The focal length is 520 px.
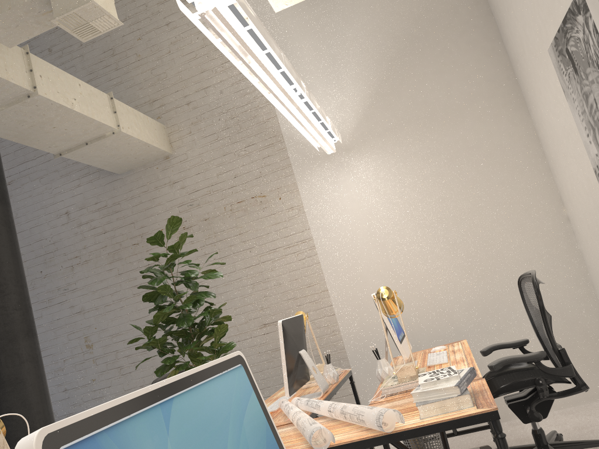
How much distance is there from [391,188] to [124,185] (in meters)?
2.56

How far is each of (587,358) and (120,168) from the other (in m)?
4.28

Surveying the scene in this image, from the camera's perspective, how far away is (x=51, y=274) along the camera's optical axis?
17.0 ft

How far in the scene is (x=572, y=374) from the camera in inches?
106

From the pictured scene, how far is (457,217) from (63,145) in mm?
3194

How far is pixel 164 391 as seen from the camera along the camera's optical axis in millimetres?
631

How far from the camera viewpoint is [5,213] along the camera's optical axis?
398cm

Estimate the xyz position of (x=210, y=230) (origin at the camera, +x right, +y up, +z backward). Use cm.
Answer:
(-81, 2, -477)

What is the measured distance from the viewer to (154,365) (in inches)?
189

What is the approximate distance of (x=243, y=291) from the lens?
4642 millimetres

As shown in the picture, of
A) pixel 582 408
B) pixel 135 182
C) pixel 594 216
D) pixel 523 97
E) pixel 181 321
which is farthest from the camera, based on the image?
pixel 135 182

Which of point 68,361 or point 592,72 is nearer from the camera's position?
point 592,72

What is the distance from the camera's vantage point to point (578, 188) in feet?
11.6

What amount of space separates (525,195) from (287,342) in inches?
93.7

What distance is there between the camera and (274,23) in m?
4.76

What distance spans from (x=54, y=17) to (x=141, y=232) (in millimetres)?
2633

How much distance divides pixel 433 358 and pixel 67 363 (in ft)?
12.0

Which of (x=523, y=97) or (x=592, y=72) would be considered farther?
(x=523, y=97)

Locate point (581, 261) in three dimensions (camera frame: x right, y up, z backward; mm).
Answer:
(2152, -218, -3955)

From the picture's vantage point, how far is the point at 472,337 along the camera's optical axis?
162 inches

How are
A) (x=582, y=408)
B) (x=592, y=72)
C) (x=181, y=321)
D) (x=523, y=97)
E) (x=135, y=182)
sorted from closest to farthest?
(x=181, y=321), (x=592, y=72), (x=582, y=408), (x=523, y=97), (x=135, y=182)

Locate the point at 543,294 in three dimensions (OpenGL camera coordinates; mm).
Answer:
(1882, -483, -4007)

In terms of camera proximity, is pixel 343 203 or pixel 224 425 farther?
pixel 343 203
